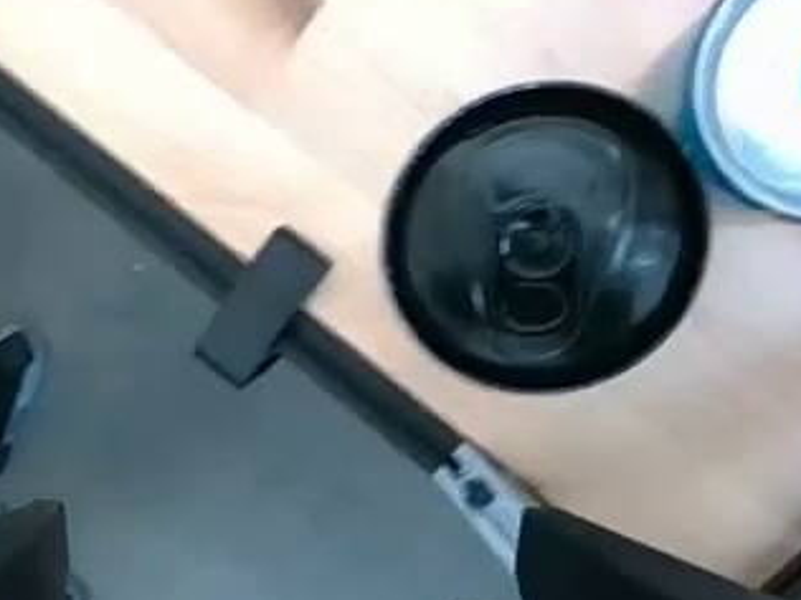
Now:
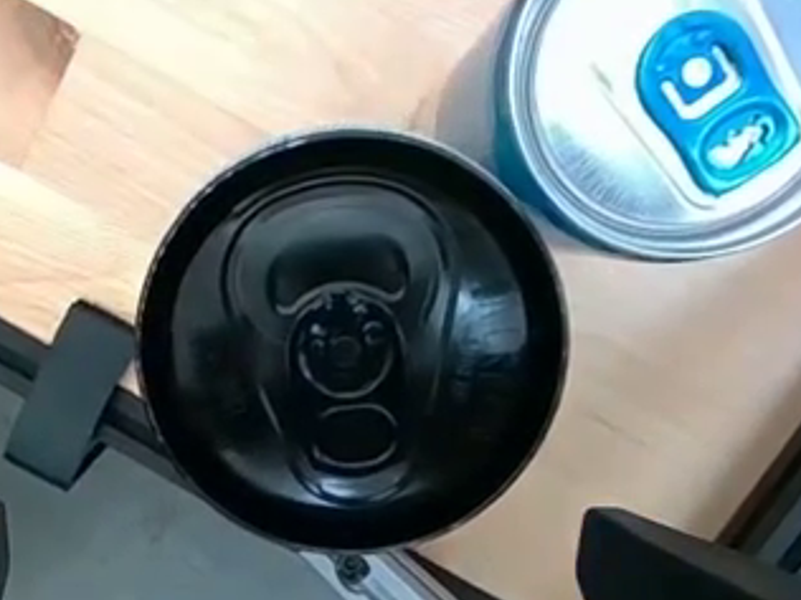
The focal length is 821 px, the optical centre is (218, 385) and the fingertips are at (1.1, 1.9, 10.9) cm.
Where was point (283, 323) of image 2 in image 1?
[495, 216]
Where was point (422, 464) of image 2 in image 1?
[574, 339]
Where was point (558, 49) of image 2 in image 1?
[744, 44]
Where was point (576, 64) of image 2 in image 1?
[757, 58]
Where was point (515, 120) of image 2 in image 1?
[699, 95]
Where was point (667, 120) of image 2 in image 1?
out of view
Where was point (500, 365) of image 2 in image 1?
[649, 278]
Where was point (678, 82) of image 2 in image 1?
out of view
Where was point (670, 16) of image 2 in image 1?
out of view
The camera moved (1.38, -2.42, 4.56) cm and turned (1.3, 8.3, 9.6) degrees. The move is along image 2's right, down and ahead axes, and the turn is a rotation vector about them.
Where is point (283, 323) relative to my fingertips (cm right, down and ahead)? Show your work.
Match in image 1: (495, 216)
Lens distortion: small
Corrected for the turn = (495, 216) rotated by (-1.3, -8.3, -9.6) degrees = (339, 208)
Disparity in y = 208 - 323 = -115 px
Pixels from centre = 208 - 385 = -177 px
Depth = (focal length * move down - pixels from centre * move ahead) / disparity = (821 * (-2.42) - (-177) * 4.56) / (-115) = (-1986.82 - (-807.12)) / (-115) = -1179.7 / (-115) = 10.3 cm
Right of the camera = (x - centre x) * depth / focal length = (283 - 218) * 10.3 / 821 = 0.8 cm
Down from the camera = (y - centre y) * depth / focal length = (323 - 385) * 10.3 / 821 = -0.8 cm
Offset = (right, down, depth) - fingertips = (0.8, -0.8, 10.3) - (1.1, 1.9, 10.9) = (-0.3, -2.7, -0.6) cm
Is that point where the fingertips would close? no
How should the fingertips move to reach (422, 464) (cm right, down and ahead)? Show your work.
Match in image 1: (574, 339)
Lens distortion: small
Corrected for the turn = (574, 339) rotated by (-1.3, -8.3, -9.6) degrees = (430, 313)
Disparity in y = 313 - 464 = -151 px
Pixels from centre = 313 - 385 = -72 px
Depth = (focal length * move down - pixels from centre * move ahead) / disparity = (821 * (-2.42) - (-72) * 4.56) / (-151) = (-1986.82 - (-328.32)) / (-151) = -1658.5 / (-151) = 11.0 cm
Right of the camera = (x - centre x) * depth / focal length = (422 - 218) * 11.0 / 821 = 2.7 cm
Down from the camera = (y - centre y) * depth / focal length = (464 - 385) * 11.0 / 821 = 1.1 cm
Offset = (right, down, depth) - fingertips = (2.7, 1.1, 11.0) - (1.1, 1.9, 10.9) = (1.6, -0.8, 0.1) cm
Is that point where the fingertips would close? yes
